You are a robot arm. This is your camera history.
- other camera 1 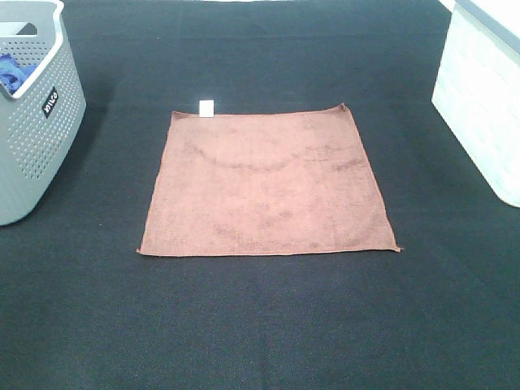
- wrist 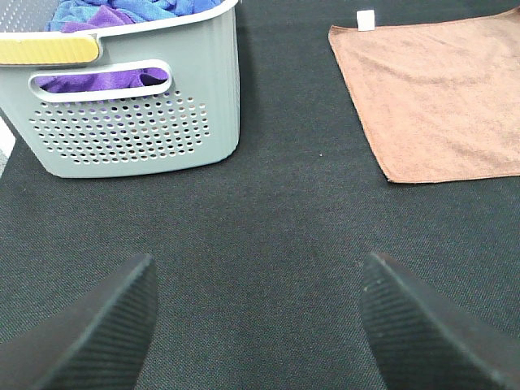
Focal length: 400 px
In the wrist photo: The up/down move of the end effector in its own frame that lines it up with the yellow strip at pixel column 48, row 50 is 2.1 inches up.
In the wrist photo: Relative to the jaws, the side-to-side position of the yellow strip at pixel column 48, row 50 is 6.4 inches to the left.
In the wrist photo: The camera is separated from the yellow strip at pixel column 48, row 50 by 12.7 inches.
